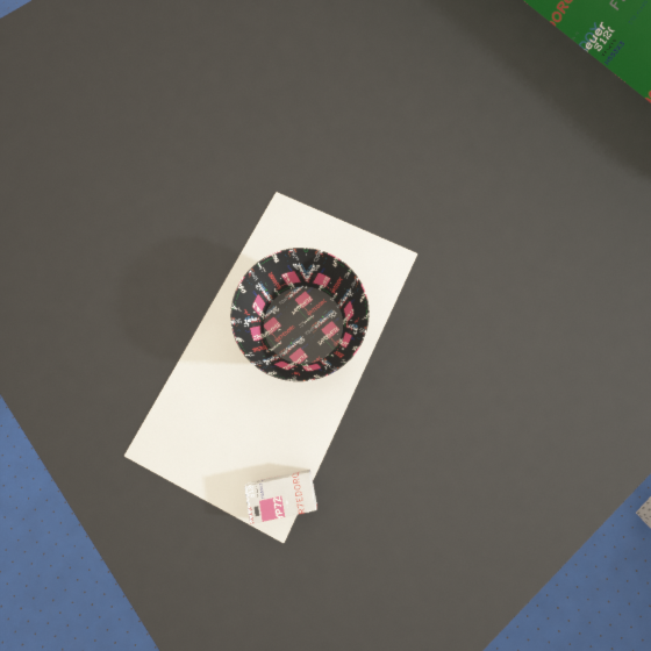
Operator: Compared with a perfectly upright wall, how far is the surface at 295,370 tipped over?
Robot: 25 degrees
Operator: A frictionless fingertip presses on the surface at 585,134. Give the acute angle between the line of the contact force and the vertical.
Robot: 0 degrees
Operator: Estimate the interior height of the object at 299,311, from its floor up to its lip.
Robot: 5.9cm
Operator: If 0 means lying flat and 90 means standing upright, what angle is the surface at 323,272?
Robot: 66 degrees
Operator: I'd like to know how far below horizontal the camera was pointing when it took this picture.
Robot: 77 degrees
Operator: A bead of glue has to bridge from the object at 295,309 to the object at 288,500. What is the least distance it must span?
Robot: 10.2cm
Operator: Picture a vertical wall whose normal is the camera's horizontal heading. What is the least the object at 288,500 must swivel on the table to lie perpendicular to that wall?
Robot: 80 degrees
